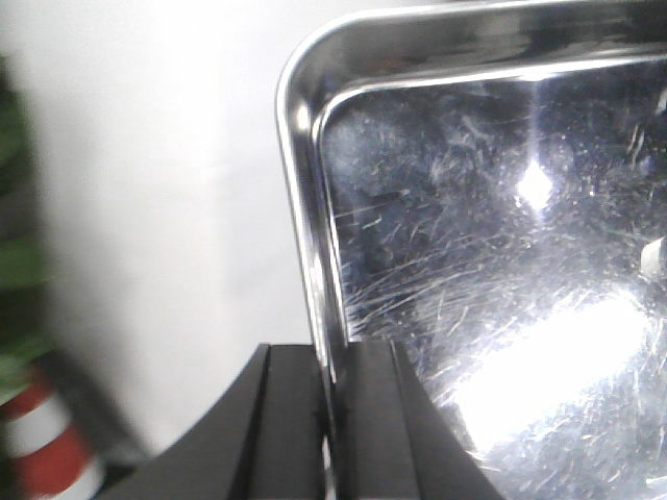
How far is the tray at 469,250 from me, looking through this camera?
Depth: 158 millimetres.
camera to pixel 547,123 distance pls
Depth: 164 millimetres.
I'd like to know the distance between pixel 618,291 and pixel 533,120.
I get 59 millimetres.
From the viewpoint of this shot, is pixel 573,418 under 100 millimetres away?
No
